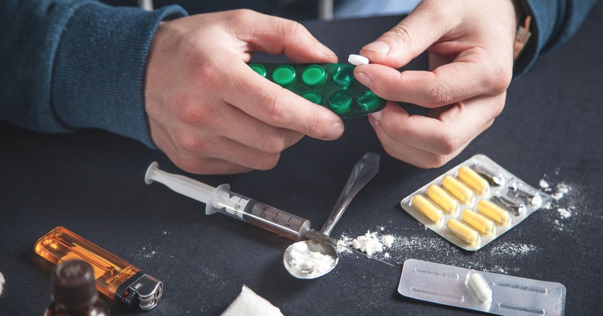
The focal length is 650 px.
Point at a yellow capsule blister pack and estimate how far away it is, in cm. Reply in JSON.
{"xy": [474, 202], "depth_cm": 38.9}
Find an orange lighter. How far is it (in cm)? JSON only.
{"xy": [103, 268], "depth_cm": 33.6}
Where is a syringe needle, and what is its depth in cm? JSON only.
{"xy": [366, 255], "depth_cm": 35.5}
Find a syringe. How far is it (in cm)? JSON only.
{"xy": [234, 205], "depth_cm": 37.6}
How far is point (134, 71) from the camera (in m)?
0.388
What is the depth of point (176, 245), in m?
0.360
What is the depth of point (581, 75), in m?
0.506
